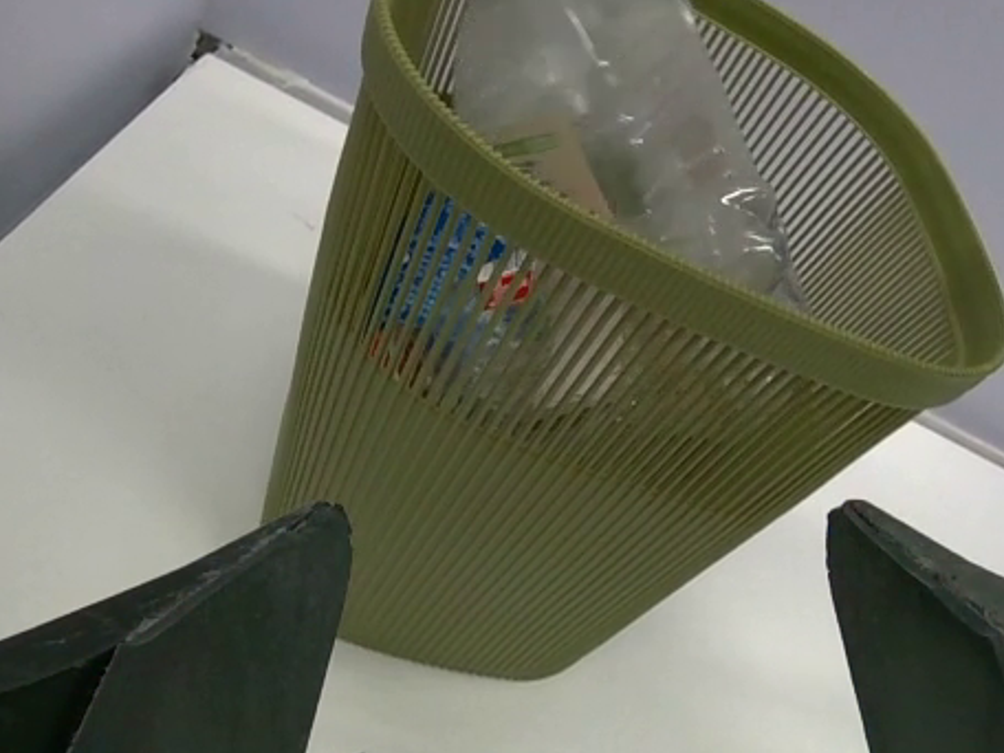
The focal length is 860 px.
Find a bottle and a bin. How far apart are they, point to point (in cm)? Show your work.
Bottle: pixel (584, 71), depth ≈ 29.9 cm
Bin: pixel (544, 439), depth ≈ 30.0 cm
Gap across the image ≈ 12.9 cm
Depth gap = 30.0 - 29.9 = 0.1 cm
Distance = √(gap across the image² + depth gap²) = √(12.9² + 0.1²) = 12.9 cm
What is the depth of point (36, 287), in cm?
46.7
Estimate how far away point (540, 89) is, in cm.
29.6
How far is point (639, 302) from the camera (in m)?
0.24
